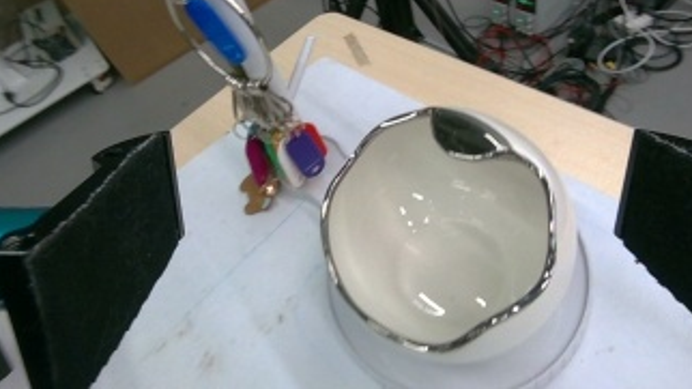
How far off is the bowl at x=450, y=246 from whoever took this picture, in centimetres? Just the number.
30.3
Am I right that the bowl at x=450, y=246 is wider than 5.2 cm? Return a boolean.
True
